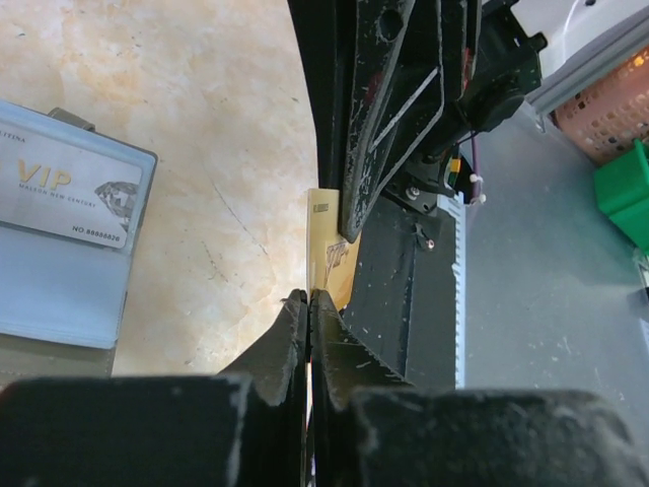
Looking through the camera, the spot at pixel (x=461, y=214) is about 47.7 cm away.
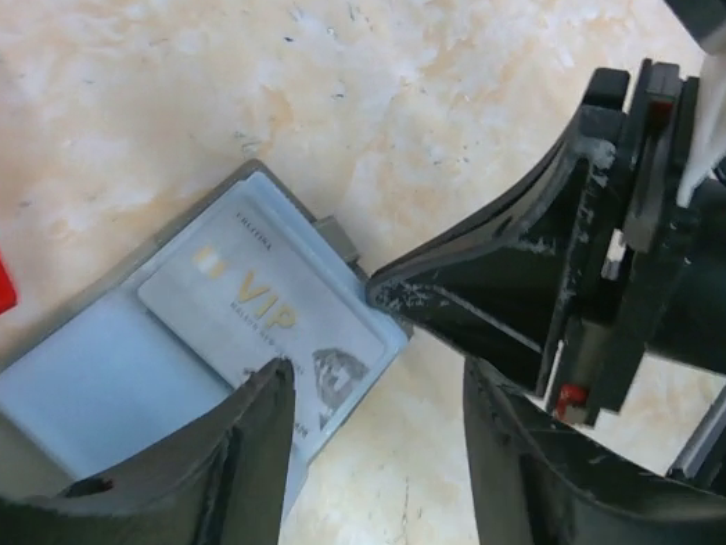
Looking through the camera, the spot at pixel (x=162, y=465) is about 8.3 cm away.
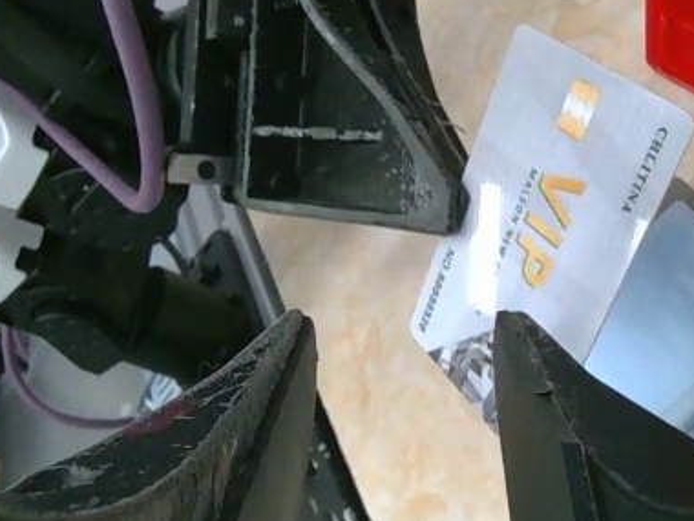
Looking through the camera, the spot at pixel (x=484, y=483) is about 33.5 cm away.
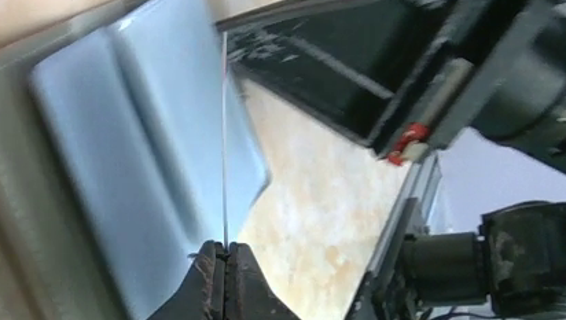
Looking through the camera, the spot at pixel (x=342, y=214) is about 41.7 cm away.
